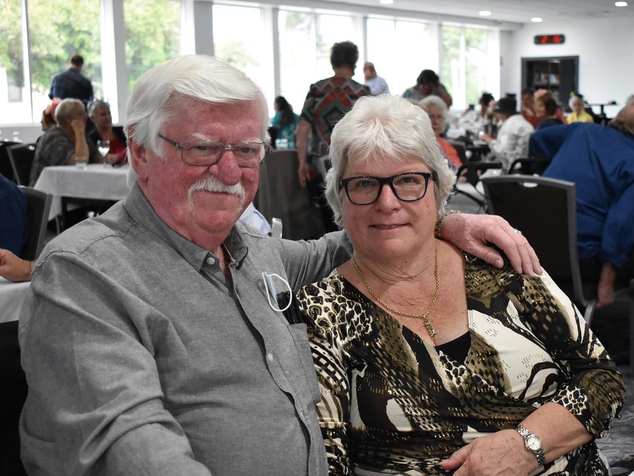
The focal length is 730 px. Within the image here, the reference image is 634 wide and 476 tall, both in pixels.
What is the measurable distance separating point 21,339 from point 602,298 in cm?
285

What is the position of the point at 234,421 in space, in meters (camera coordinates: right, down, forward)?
(-0.14, 0.30, 1.21)

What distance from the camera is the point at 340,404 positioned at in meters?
1.44

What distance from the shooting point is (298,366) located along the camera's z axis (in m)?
1.37

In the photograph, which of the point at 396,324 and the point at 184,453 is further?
the point at 396,324

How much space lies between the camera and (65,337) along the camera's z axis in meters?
1.06

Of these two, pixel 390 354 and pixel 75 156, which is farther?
pixel 75 156

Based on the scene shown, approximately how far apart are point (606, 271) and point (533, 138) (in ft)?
3.30

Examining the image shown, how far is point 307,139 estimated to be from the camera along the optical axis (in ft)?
17.6

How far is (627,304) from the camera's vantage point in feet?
15.7

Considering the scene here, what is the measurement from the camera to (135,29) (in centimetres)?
1334

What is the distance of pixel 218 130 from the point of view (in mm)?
1262

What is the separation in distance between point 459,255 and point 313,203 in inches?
146

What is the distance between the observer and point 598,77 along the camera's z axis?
69.4ft

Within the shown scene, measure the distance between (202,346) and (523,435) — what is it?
659mm

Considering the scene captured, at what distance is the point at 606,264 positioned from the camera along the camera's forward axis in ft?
11.0

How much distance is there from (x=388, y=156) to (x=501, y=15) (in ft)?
64.0

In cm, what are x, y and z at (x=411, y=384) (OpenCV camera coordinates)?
(19, 30, 148)

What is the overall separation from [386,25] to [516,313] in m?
17.6

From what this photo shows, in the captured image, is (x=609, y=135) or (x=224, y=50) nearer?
(x=609, y=135)

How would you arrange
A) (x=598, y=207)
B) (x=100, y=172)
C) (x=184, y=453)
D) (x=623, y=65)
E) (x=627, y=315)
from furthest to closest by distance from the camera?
(x=623, y=65), (x=100, y=172), (x=627, y=315), (x=598, y=207), (x=184, y=453)

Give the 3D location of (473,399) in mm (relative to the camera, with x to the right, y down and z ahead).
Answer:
(316, 327, 1485)

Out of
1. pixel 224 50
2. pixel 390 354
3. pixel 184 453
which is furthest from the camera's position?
pixel 224 50
